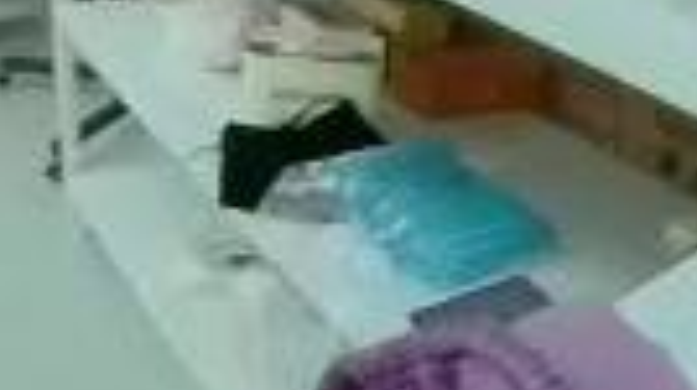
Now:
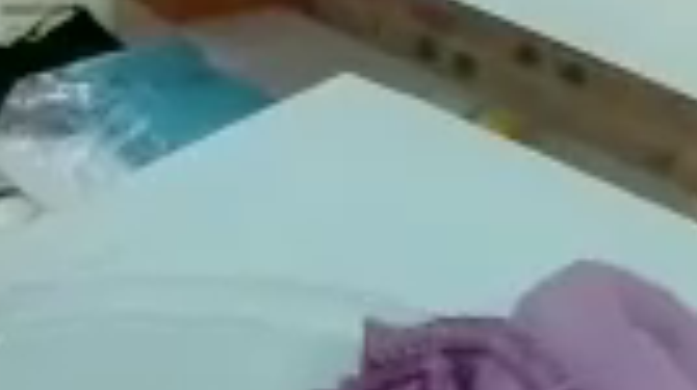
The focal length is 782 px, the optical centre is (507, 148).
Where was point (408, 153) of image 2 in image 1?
out of view
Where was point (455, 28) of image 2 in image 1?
out of view
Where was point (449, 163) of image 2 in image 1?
out of view
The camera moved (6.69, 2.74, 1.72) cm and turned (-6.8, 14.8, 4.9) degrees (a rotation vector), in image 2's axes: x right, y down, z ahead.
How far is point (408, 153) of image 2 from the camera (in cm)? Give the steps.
Match in image 1: out of view, so can't triangulate
Depth by eye ≈ 27.0 cm
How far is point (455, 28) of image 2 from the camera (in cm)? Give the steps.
Match in image 1: out of view, so can't triangulate
Depth by eye ≈ 128.0 cm
